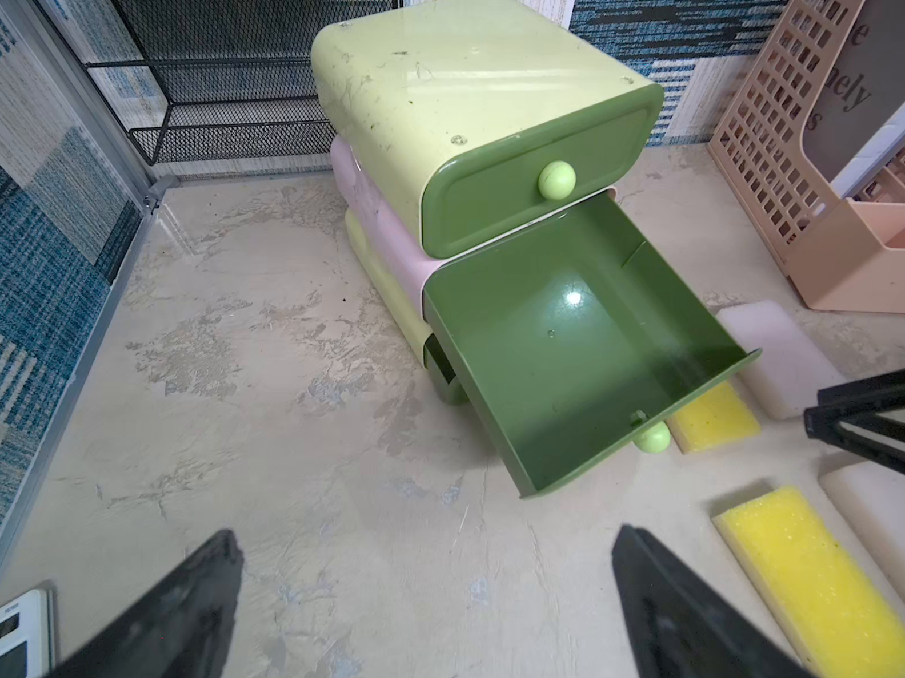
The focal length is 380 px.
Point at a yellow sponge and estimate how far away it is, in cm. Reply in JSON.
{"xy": [849, 636], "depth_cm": 26.8}
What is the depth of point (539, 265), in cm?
34.6
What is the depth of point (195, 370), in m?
0.404
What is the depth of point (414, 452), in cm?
35.2
